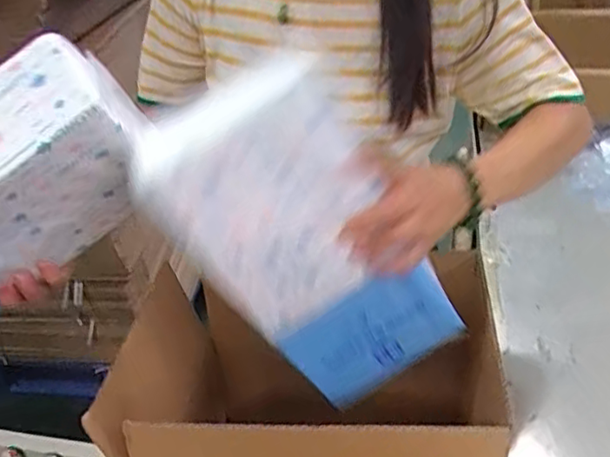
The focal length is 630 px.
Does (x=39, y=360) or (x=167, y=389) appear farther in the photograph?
(x=39, y=360)

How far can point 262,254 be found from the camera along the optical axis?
520 millimetres

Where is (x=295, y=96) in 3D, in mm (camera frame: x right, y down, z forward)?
(-7, -96, 452)

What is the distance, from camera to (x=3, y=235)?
0.536m

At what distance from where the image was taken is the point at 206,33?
0.644m

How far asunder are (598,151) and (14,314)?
1397 mm

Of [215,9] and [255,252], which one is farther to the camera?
[215,9]

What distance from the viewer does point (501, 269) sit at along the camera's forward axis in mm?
867

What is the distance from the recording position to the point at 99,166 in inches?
21.57

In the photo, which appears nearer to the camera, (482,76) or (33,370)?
(482,76)

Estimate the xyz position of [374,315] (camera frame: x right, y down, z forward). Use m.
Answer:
(0.064, 0.081, 0.580)

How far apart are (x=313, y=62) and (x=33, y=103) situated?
8.63 inches

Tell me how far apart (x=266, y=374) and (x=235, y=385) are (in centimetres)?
5.1

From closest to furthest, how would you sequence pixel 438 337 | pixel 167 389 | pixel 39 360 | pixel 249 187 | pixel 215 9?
pixel 249 187
pixel 438 337
pixel 215 9
pixel 167 389
pixel 39 360

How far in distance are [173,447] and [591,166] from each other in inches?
31.02

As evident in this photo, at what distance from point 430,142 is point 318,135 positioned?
29.3cm

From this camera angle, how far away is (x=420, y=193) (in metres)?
0.527

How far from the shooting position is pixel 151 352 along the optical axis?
0.846 meters

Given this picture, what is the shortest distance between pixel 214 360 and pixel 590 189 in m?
0.641

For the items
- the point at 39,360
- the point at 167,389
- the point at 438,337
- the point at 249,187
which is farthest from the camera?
the point at 39,360

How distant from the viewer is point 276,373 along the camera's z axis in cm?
95.2

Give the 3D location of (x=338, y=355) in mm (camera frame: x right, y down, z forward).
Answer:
(32, 122, 602)

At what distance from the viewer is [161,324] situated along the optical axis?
803 mm
